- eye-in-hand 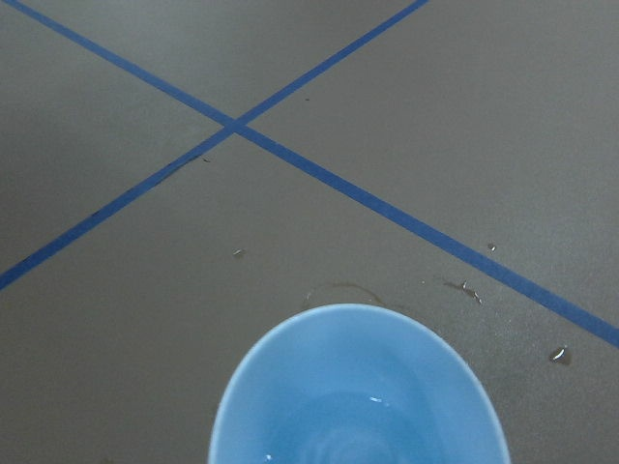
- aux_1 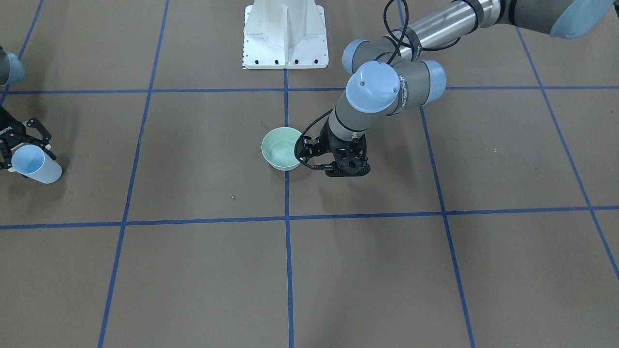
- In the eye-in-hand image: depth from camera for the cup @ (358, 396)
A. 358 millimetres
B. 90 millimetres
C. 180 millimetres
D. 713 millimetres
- C
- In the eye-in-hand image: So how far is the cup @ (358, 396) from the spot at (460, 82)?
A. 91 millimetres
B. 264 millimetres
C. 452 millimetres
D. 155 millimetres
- B
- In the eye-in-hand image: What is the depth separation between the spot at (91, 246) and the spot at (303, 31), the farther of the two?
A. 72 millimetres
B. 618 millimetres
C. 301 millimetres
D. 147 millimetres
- D
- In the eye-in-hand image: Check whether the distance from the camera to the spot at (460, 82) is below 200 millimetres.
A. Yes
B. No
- B
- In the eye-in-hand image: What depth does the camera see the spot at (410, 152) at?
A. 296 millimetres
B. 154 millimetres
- A
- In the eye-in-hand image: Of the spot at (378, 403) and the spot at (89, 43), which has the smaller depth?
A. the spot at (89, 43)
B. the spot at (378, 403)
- B
